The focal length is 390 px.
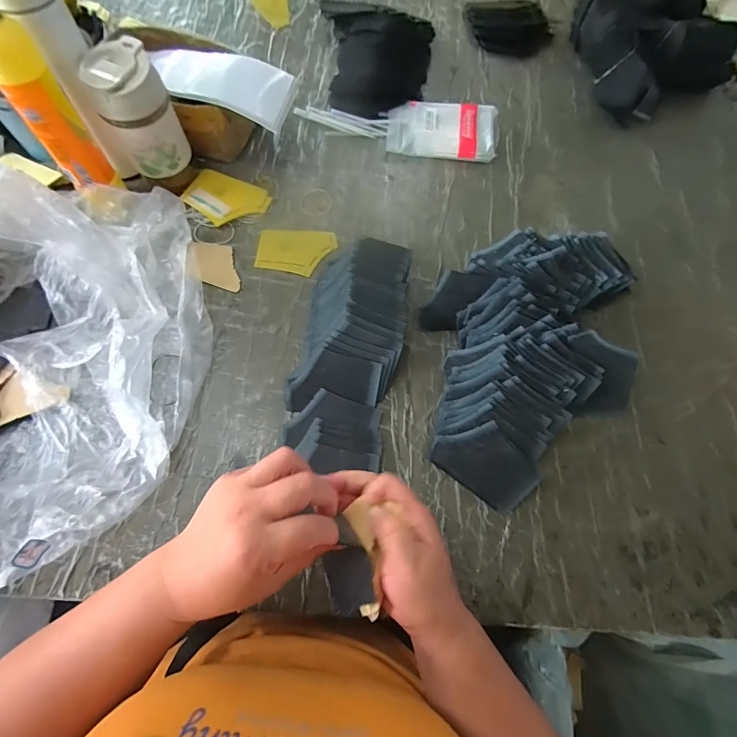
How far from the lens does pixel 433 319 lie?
1.619 ft

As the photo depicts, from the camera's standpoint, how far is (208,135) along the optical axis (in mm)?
541

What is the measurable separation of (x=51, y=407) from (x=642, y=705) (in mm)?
960

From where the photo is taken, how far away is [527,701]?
286mm

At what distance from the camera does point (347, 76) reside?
0.64 meters

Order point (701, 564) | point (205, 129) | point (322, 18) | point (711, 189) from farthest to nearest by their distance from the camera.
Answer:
point (322, 18) > point (711, 189) > point (205, 129) > point (701, 564)

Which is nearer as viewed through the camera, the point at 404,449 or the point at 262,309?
the point at 404,449

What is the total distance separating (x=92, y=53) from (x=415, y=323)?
1.572 ft

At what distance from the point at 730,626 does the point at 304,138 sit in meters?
0.80

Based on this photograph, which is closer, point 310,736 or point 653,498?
point 310,736

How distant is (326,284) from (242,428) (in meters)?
0.20

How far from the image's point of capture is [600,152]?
628 mm

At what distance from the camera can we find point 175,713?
0.22 metres

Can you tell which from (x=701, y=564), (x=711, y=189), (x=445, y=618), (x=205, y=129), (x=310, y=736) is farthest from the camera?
(x=711, y=189)

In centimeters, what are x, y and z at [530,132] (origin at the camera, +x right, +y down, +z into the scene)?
(26.7, -39.0, 64.0)

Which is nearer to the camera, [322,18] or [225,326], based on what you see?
[225,326]

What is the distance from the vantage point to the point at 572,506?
1.386 feet

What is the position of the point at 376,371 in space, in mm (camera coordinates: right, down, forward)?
(9, 3, 447)

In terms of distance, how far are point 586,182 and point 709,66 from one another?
319 mm

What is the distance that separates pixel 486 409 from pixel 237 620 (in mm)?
339

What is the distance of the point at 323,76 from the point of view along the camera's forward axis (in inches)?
26.21

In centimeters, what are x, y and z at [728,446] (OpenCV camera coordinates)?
(41.8, 9.1, 45.0)

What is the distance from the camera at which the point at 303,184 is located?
0.58 metres
